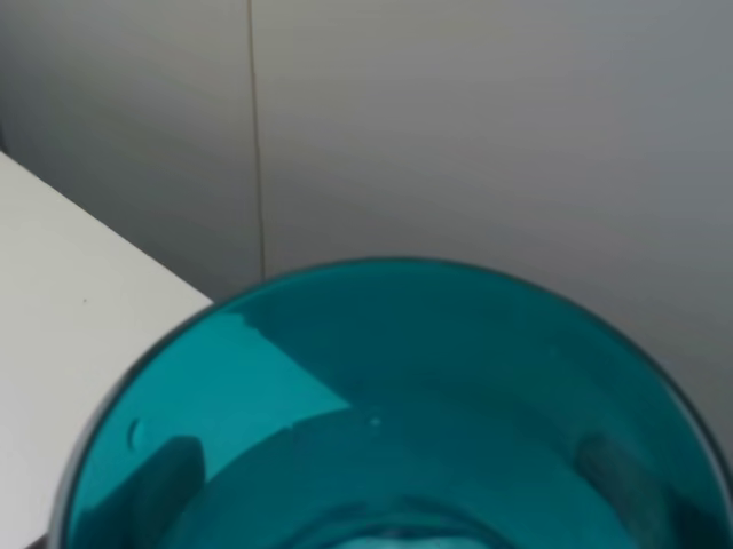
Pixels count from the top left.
the spot at pixel (x=123, y=272) z distance from camera ... 389 millimetres
the spot at pixel (x=73, y=429) distance to camera ... 307 millimetres
depth at the spot at pixel (x=132, y=332) ... 353 millimetres
camera-to-spot at pixel (x=72, y=429) distance ... 307 millimetres
depth of the spot at pixel (x=17, y=167) ... 468 millimetres
the spot at pixel (x=72, y=429) ↔ the spot at pixel (x=45, y=332) distance ... 66 millimetres
the spot at pixel (x=28, y=345) depth from viewpoint ... 342 millimetres
